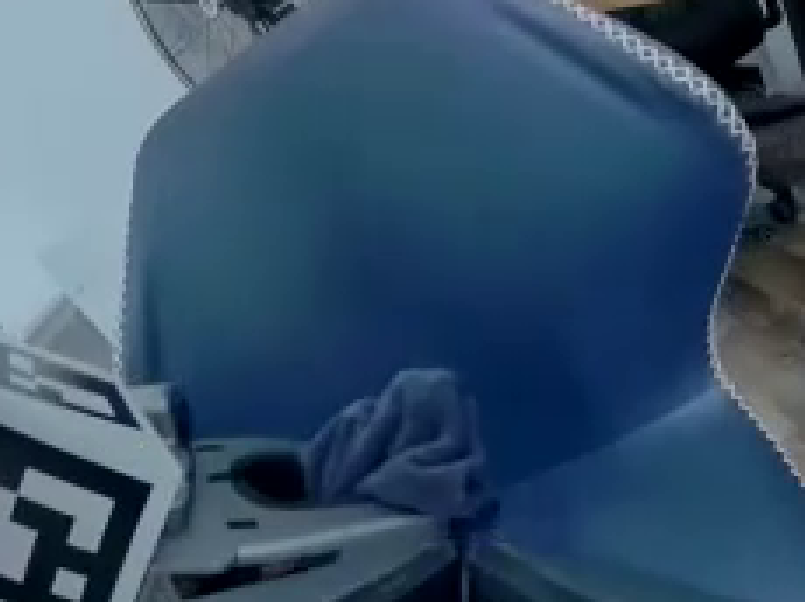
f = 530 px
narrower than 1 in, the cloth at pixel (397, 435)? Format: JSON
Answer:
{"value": false}
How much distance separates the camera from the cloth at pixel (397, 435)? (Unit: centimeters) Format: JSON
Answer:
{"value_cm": 21.3}
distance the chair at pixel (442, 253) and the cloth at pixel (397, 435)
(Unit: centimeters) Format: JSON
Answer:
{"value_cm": 14.3}
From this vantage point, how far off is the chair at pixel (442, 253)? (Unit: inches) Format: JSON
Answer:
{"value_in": 13.0}
